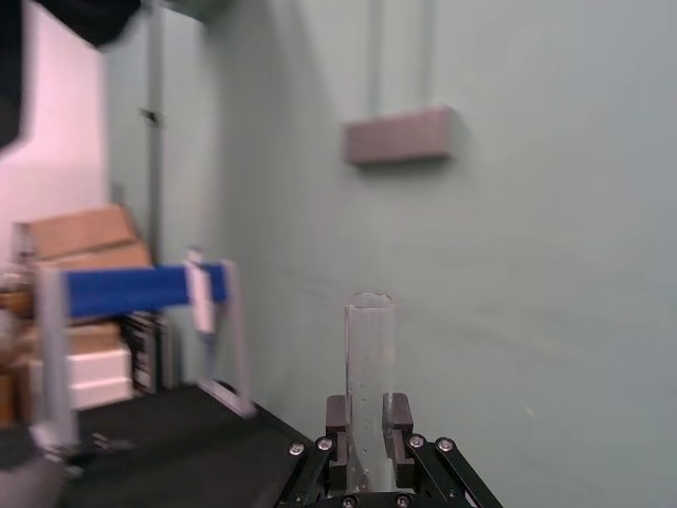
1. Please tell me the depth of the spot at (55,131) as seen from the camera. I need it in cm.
227.1cm or so.
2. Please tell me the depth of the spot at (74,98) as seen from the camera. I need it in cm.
231.1cm or so.
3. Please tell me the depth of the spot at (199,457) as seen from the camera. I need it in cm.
62.0cm or so.
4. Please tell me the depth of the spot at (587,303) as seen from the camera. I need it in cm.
62.8cm or so.
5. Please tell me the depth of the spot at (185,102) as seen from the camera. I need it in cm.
159.4cm or so.
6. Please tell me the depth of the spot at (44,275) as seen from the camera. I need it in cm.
56.1cm or so.
